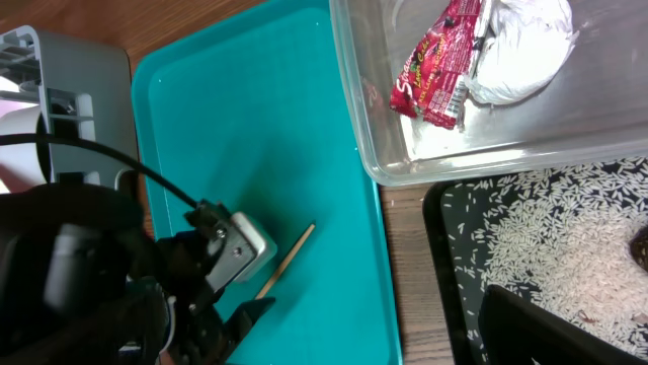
how far to strafe and how far to raise or lower to aim at the white tissue
Use m. Number only. Count right and up as positive.
Answer:
[0.139, 0.057]
Going 0.45 m along the direction the fingers point: short of the red wrapper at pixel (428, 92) still?
Answer:
no
From the gripper's perspective, how far above or below its aim is the red wrapper, in m? Number only. Count up as positive.
Answer:
0.025
How should I move, left or right, to get my gripper in line with the red wrapper?
Answer:
right
